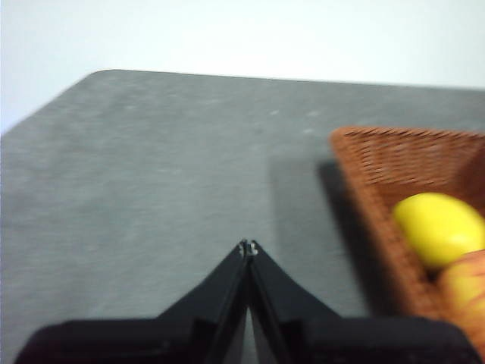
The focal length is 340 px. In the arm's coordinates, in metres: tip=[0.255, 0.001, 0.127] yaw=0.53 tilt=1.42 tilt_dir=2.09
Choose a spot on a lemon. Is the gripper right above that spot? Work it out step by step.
Lemon: at (439, 228)
Where the gripper would land: below the image
Gap right in the image ~ 0.146 m
Gap up in the image ~ 0.102 m
Image right, in the arm's axes = (cos(yaw), sin(yaw)) = (cos(0.53), sin(0.53)) = (0.863, 0.506)
Image up, in the arm's axes = (-sin(yaw), cos(yaw)) = (-0.506, 0.863)
Move = gap right * image right + gap up * image up = 0.146 * (0.863, 0.506) + 0.102 * (-0.506, 0.863) = (0.074, 0.162) m
Target = tip + move = (0.255, 0.001) + (0.074, 0.162) = (0.329, 0.163) m
Distance to move = sqrt(0.074**2 + 0.162**2) = 0.178 m
Lined up (within 0.02 m)? 0.178 >= 0.02, so no
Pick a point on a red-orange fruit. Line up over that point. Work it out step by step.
Red-orange fruit: at (466, 284)
Where the gripper would land: below the image
Gap right in the image ~ 0.129 m
Gap up in the image ~ 0.040 m
Image right, in the arm's axes = (cos(yaw), sin(yaw)) = (cos(0.53), sin(0.53)) = (0.863, 0.506)
Image up, in the arm's axes = (-sin(yaw), cos(yaw)) = (-0.506, 0.863)
Move = gap right * image right + gap up * image up = 0.129 * (0.863, 0.506) + 0.040 * (-0.506, 0.863) = (0.091, 0.100) m
Target = tip + move = (0.255, 0.001) + (0.091, 0.100) = (0.346, 0.101) m
Distance to move = sqrt(0.091**2 + 0.100**2) = 0.135 m
Lined up to begin with (within 0.02 m)? 0.135 >= 0.02, so no
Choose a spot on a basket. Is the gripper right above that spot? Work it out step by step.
Basket: at (402, 162)
Where the gripper would land: below the image
Gap right in the image ~ 0.182 m
Gap up in the image ~ 0.251 m
Image right, in the arm's axes = (cos(yaw), sin(yaw)) = (cos(0.53), sin(0.53)) = (0.863, 0.506)
Image up, in the arm's axes = (-sin(yaw), cos(yaw)) = (-0.506, 0.863)
Move = gap right * image right + gap up * image up = 0.182 * (0.863, 0.506) + 0.251 * (-0.506, 0.863) = (0.030, 0.309) m
Target = tip + move = (0.255, 0.001) + (0.030, 0.309) = (0.285, 0.310) m
Distance to move = sqrt(0.030**2 + 0.309**2) = 0.310 m
Lined up (within 0.02 m)? 0.310 >= 0.02, so no
